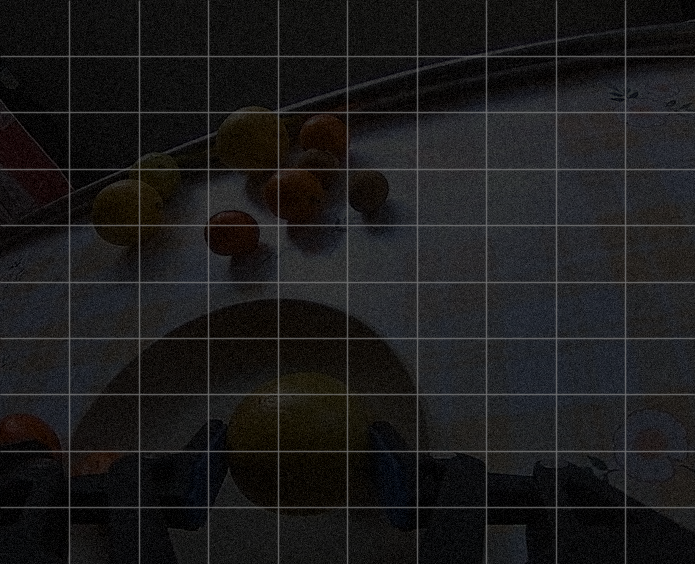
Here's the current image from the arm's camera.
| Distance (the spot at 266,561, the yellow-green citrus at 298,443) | 0.096 meters |
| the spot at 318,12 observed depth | 1.242 meters |
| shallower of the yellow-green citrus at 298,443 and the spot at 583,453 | the yellow-green citrus at 298,443 |
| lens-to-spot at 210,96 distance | 1.456 meters |
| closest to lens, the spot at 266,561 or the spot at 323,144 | the spot at 266,561 |
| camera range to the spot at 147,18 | 1.259 meters |
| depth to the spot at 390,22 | 1.246 meters |
